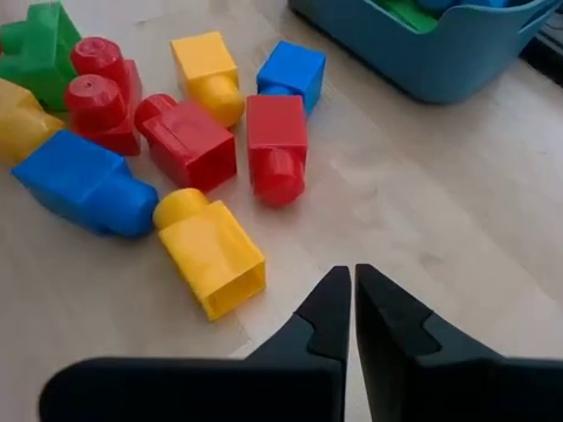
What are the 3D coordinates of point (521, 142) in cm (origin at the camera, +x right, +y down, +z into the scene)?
(16.6, -4.8, 24.8)

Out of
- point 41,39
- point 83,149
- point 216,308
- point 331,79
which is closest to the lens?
point 216,308

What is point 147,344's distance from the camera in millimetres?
172

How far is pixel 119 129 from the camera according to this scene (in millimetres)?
215

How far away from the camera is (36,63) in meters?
0.221

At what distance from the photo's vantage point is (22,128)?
20.3cm

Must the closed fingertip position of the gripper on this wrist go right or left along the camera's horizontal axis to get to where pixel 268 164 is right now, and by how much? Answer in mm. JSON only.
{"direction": "left", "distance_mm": 27}

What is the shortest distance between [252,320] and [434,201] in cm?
12.6

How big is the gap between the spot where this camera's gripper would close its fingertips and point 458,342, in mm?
49

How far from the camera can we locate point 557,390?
3.3 cm

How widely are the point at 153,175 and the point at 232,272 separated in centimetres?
9.4

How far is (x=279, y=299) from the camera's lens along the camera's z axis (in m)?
0.184

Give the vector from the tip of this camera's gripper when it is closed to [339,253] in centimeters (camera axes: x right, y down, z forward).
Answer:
(1.1, 0.3, 9.1)

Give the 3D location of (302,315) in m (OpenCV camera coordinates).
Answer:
(0.004, 0.020, 0.072)

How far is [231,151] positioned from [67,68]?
116 mm

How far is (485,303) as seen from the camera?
18.5 centimetres

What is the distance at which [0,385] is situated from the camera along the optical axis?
0.163 m

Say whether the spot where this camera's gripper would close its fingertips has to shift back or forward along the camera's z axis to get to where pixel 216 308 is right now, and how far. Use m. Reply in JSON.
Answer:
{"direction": "forward", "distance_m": 0.061}

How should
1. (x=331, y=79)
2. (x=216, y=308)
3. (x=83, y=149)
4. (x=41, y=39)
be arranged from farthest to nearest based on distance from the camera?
1. (x=331, y=79)
2. (x=41, y=39)
3. (x=83, y=149)
4. (x=216, y=308)

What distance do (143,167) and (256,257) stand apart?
103 millimetres

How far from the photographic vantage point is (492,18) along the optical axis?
19.3 centimetres

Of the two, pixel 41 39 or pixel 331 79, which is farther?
pixel 331 79

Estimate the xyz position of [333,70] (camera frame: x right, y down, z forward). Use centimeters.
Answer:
(3.9, -10.4, 27.9)

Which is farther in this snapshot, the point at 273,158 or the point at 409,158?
the point at 409,158

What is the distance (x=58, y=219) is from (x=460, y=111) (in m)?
0.261

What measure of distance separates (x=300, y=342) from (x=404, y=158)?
19.7 cm

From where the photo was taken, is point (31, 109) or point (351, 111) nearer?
point (31, 109)
